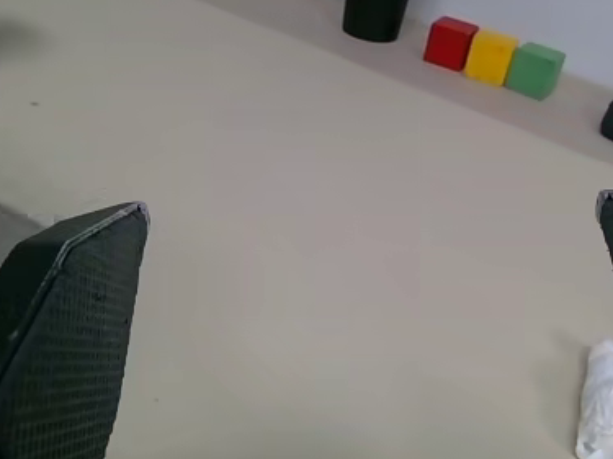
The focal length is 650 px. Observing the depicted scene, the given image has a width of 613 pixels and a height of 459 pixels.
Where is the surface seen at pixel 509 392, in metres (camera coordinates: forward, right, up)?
(0.277, 0.085, -0.068)

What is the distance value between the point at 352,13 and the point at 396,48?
0.06 meters

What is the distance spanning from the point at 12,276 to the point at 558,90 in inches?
24.76

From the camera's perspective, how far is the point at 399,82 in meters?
0.57

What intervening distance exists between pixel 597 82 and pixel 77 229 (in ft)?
2.22

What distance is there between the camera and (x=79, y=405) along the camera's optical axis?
0.08m

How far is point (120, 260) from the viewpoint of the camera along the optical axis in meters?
0.09

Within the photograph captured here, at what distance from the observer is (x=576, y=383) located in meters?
0.29

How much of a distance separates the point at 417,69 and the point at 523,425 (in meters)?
0.41

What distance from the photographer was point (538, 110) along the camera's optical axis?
567 mm

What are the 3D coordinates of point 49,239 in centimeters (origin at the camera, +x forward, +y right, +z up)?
(7.6, -3.0, -0.1)

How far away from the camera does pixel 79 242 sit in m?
0.08

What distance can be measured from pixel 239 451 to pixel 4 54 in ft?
1.26

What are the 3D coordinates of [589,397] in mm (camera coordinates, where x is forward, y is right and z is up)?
(268, 115, -69)

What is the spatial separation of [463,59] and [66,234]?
582 mm

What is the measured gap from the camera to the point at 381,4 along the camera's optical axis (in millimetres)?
626

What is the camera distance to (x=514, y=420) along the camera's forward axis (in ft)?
0.87

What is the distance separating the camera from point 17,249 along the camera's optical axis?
0.245 feet
